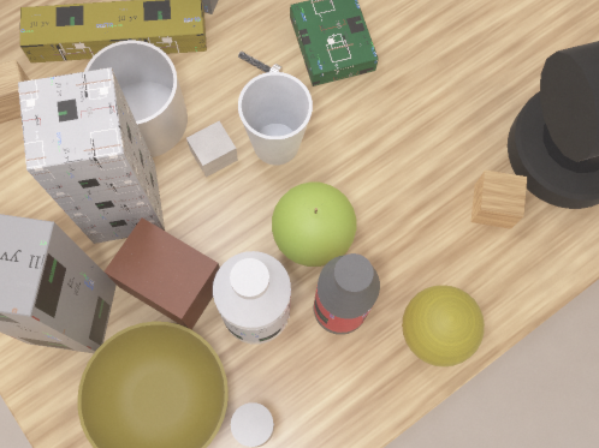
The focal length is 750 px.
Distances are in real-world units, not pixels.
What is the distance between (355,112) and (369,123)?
1.9 cm

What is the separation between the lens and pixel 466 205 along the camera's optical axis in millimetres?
745

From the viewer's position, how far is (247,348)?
0.701m

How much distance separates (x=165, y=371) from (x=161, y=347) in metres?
0.022

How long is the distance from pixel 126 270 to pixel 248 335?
118 mm

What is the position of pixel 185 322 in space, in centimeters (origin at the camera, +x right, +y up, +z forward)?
(-10.0, -8.6, 66.4)

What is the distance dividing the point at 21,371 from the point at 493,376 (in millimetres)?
1021

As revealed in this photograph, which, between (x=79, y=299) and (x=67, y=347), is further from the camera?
(x=67, y=347)

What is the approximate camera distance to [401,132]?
767 millimetres

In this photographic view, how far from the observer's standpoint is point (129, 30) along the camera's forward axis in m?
0.755

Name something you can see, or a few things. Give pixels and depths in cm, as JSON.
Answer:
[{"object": "block", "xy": [164, 273], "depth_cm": 65.2}, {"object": "box", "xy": [333, 37], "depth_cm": 76.7}, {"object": "bottle", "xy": [345, 293], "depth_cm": 58.1}, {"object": "bowl", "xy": [152, 398], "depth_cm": 68.2}]

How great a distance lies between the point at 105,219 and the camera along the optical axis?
66.7 cm

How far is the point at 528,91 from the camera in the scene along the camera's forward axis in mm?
784

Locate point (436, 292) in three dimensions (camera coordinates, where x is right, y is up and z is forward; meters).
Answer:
(0.119, -0.060, 0.657)

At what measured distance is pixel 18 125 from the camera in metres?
0.761

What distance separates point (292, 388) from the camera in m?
0.691
